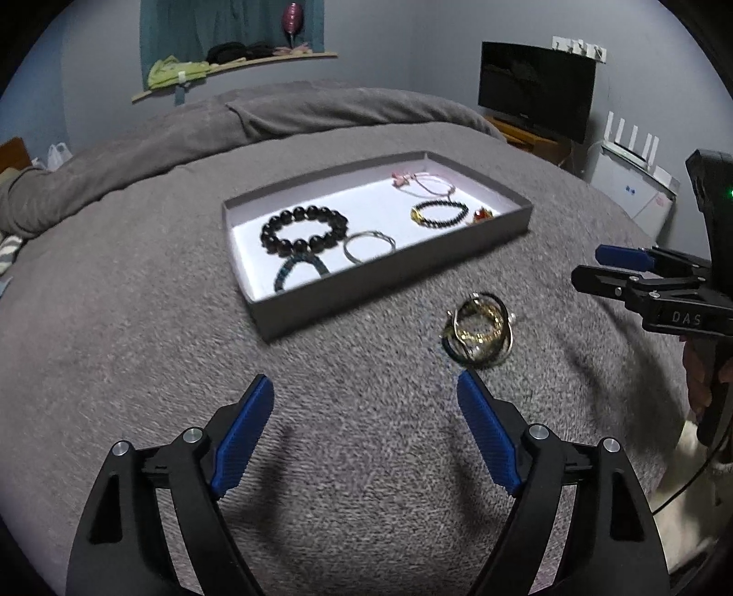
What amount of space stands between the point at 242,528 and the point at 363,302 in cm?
16.5

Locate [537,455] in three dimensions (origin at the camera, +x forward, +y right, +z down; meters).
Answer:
(0.062, 0.050, 0.044)

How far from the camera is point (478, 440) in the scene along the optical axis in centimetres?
9.1

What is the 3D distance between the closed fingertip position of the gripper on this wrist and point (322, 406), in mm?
37

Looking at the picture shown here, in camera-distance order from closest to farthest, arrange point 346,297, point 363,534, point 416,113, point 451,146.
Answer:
point 363,534, point 346,297, point 451,146, point 416,113

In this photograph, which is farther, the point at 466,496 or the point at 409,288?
the point at 409,288

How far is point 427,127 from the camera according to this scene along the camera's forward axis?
2.171ft

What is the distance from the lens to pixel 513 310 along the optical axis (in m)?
0.198

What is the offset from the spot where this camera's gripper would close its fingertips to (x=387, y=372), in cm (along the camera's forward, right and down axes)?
(3.2, 1.3, 0.6)

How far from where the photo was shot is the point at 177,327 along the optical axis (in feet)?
0.633

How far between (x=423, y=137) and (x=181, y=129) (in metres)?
0.642

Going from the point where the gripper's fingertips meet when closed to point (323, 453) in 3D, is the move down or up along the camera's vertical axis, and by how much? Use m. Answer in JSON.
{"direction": "down", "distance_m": 0.042}

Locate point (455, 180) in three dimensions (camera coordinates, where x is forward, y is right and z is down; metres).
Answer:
(0.348, 0.122, -0.167)

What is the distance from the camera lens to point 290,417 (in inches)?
5.62

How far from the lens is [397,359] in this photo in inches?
6.65

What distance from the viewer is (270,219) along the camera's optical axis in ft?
0.916

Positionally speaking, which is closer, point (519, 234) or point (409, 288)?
point (409, 288)

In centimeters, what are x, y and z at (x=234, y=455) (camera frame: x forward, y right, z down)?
(7.1, -4.1, 4.7)

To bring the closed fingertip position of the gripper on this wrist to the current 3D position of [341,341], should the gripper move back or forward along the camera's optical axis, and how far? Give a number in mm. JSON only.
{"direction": "forward", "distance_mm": 49}

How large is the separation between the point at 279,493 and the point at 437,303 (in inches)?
6.32

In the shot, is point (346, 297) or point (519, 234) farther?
point (519, 234)

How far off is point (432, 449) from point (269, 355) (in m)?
0.115

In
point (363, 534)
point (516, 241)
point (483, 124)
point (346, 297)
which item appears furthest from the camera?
point (483, 124)

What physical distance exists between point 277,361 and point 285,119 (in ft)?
2.225

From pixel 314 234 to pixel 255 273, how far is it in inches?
2.94

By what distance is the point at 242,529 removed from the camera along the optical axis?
95 millimetres

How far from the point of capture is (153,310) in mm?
208
